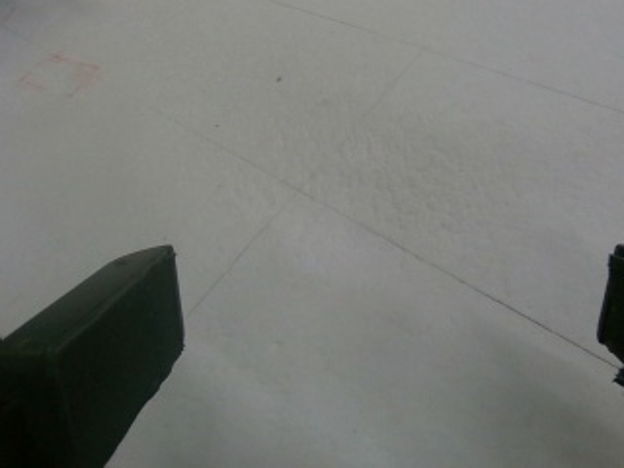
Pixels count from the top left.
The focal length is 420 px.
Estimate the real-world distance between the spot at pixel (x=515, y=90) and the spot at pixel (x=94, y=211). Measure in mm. 185 mm.
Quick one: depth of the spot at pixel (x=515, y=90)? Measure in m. 0.169 m.
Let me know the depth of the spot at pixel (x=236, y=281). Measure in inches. 6.1 in.
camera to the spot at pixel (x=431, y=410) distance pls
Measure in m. 0.119 m.
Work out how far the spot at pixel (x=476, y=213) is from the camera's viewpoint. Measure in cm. 14.6 cm.
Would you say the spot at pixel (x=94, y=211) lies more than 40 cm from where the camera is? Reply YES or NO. NO.
